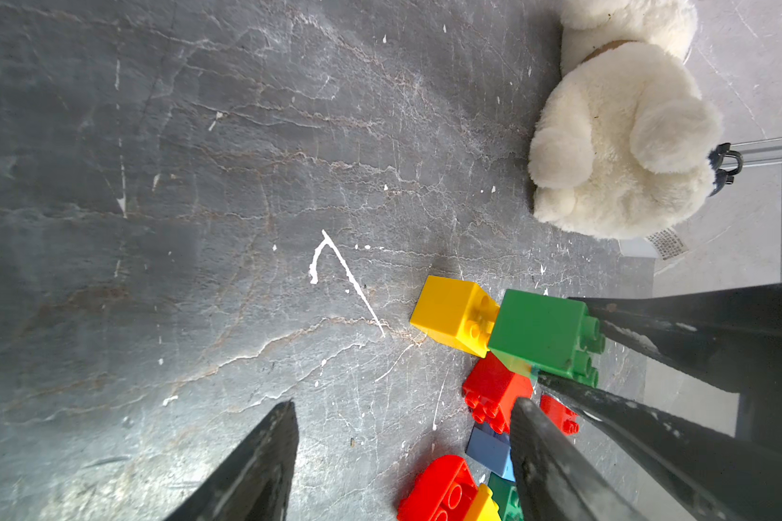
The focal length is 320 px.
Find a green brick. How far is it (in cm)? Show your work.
Location: (547, 336)
Opposite edges: (542, 370), (554, 297)
Size in pixels = √((554 − 542)² + (370 − 297)²) = 74 px
Physical size ≈ 3.3 cm
Distance = focal length × physical size / size in pixels = 320 × 3.3 / 74 = 14.3 cm
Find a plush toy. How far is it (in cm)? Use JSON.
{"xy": [629, 130], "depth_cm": 25.3}
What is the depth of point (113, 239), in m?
0.109
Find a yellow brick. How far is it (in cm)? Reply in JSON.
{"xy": [456, 312], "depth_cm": 18.4}
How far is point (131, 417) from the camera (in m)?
0.113
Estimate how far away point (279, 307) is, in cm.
14.7
